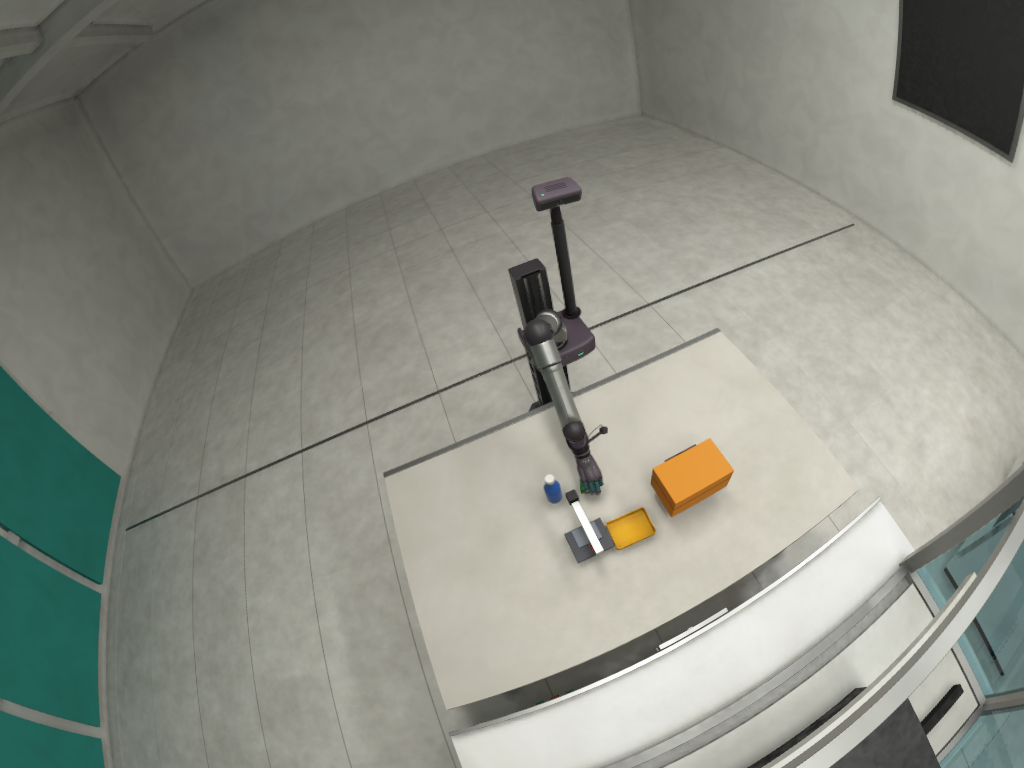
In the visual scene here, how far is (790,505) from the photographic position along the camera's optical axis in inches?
51.15

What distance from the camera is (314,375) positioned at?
11.861ft

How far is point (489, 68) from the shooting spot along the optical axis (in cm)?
542.7

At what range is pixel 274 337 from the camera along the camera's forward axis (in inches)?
165.76

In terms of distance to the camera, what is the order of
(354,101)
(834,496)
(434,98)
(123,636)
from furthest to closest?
(434,98) → (354,101) → (123,636) → (834,496)

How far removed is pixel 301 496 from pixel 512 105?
6.428m

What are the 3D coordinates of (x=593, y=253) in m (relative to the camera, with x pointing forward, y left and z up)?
(3.902, -0.775, 1.240)

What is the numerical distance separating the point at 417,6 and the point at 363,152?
247.0 cm

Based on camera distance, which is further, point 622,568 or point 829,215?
point 829,215

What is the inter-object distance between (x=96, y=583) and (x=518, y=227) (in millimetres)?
5704

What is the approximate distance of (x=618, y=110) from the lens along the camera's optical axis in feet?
21.461

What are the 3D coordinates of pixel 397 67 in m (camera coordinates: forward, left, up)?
(4.981, 1.691, 4.675)

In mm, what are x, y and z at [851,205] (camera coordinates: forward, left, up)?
(3594, -3959, 2081)

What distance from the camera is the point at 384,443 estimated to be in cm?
294.6

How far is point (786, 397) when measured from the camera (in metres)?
2.475

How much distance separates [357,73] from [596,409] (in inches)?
241.82

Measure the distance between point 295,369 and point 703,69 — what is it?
21.880 ft

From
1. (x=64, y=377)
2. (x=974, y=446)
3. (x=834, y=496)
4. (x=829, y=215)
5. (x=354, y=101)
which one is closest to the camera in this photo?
(x=834, y=496)

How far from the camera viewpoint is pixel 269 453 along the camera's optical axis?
311.8 cm

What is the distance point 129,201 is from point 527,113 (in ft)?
22.066

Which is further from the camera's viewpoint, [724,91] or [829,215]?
[724,91]

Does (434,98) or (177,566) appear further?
(434,98)

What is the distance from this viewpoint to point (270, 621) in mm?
2177
